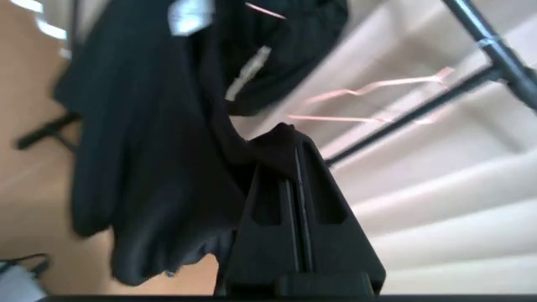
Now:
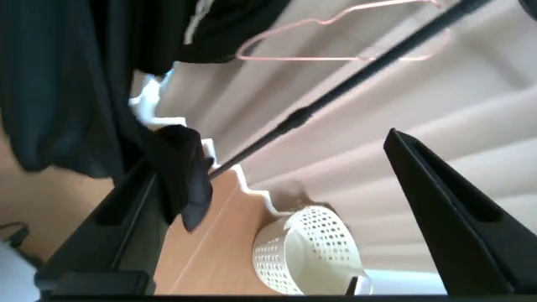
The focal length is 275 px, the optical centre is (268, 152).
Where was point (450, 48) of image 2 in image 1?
[453, 115]
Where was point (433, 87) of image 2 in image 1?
[440, 148]
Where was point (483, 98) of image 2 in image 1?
[486, 159]
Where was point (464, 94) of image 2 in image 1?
[468, 155]
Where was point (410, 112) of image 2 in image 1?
[420, 169]
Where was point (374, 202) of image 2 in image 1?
[385, 256]
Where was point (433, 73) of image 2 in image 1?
[439, 135]
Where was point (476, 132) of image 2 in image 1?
[481, 190]
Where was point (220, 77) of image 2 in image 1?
[244, 128]
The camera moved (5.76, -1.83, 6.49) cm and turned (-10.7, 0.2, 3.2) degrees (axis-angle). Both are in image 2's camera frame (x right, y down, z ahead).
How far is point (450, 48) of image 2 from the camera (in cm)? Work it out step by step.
Same point in image 1: (453, 115)
Lens distortion: small
Without the rotation = (453, 115) rotated by (10.7, -0.2, -3.2) degrees = (456, 50)
Parallax in x = 456 − 450 = 6 px, too small to triangulate
Depth ≈ 59.0 cm
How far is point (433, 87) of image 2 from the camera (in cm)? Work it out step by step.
Same point in image 1: (440, 148)
Lens distortion: small
Without the rotation = (440, 148) rotated by (10.7, -0.2, -3.2) degrees = (441, 86)
Parallax in x = 441 − 433 = 8 px, too small to triangulate
Depth ≈ 63.6 cm
